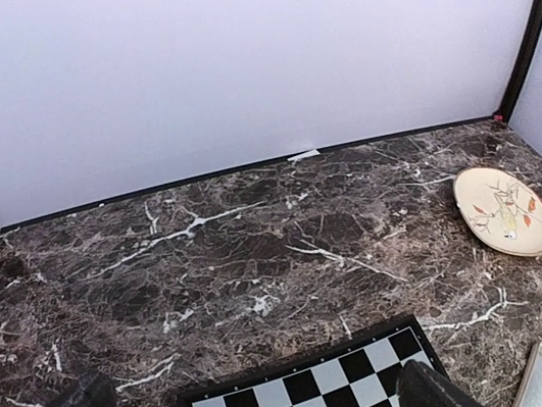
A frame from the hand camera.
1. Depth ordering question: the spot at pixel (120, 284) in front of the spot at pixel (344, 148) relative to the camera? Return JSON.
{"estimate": true}
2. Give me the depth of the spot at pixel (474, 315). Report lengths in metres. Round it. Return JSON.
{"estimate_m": 0.39}
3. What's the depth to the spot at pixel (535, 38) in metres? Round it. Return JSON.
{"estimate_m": 0.61}
